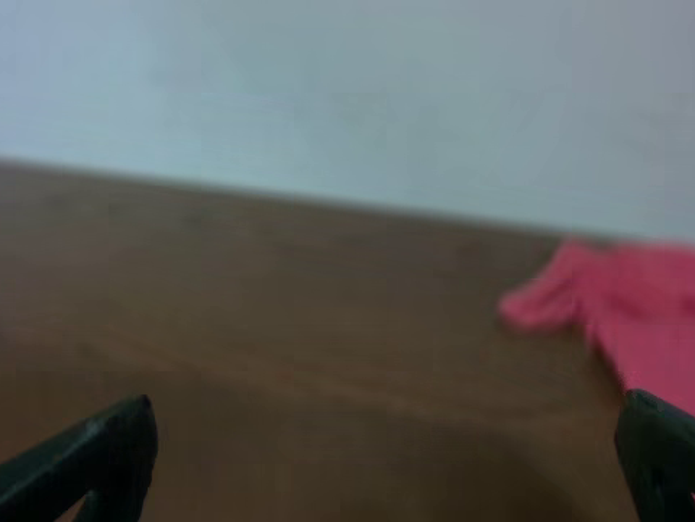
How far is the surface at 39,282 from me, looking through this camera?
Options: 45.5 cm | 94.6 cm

45.5 cm

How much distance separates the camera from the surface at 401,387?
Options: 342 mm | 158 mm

342 mm

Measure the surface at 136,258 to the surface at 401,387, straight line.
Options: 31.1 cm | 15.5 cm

31.1 cm

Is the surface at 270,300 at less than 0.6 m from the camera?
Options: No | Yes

Yes

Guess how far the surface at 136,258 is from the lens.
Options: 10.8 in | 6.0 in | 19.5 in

19.5 in

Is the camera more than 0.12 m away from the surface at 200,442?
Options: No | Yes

Yes

